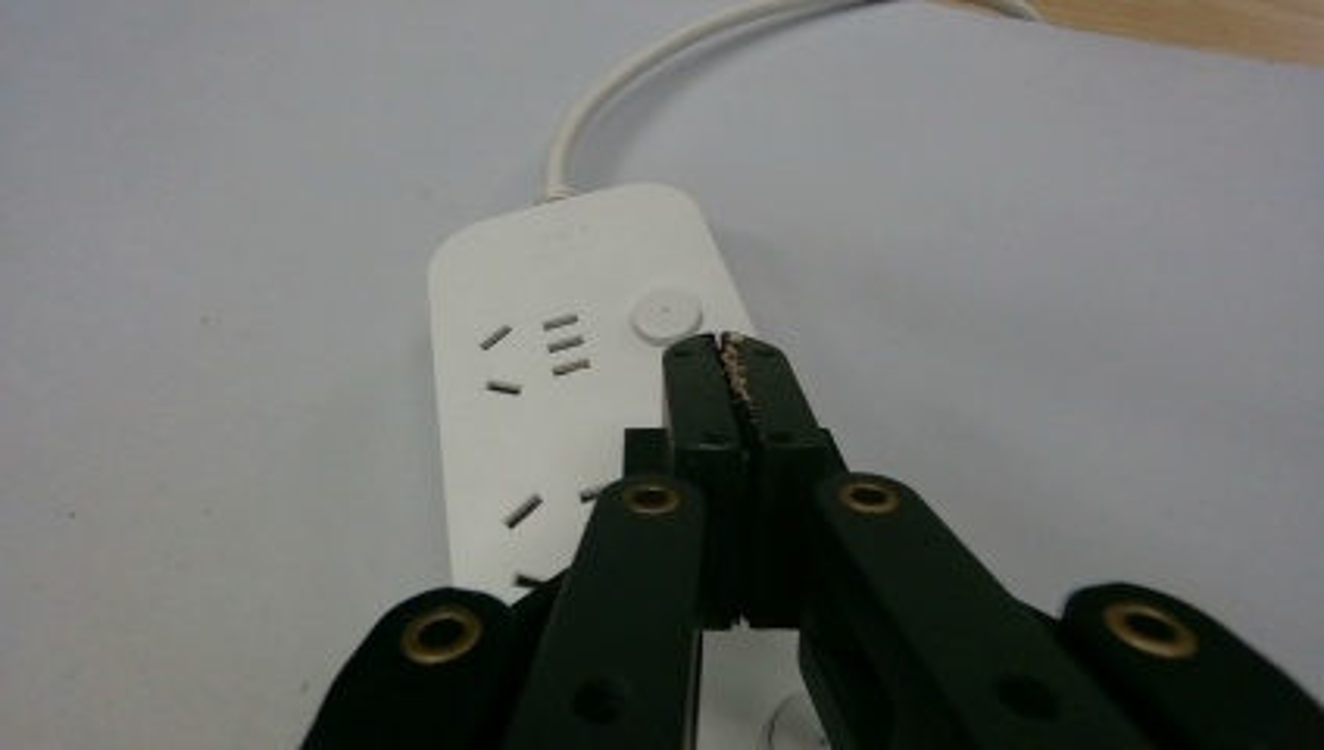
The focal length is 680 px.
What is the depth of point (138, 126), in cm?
26.9
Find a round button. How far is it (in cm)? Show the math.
Location: (669, 310)
Opposite edges: (635, 317), (701, 317)
Apparent span = 701 - 635 = 66 px
Actual span ≈ 1.4 cm
Distance from the camera = focal length × actual span / apparent span = 680 × 1.4 / 66 = 14.4 cm
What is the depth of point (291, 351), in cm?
18.9
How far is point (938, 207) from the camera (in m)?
0.199
